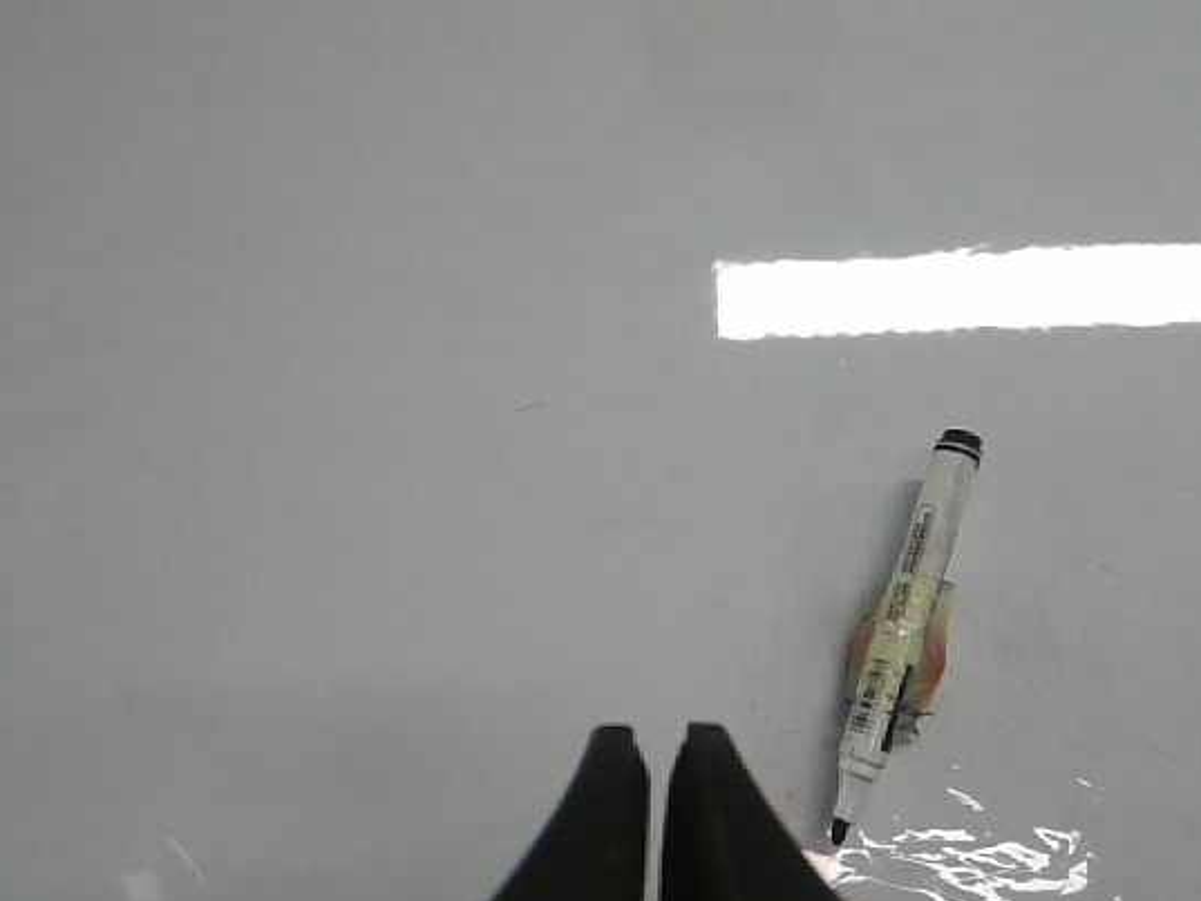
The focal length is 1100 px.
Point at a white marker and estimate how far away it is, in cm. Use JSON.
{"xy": [904, 615], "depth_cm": 34.6}
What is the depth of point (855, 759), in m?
0.34
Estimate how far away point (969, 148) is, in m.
0.41
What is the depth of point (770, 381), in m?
0.39
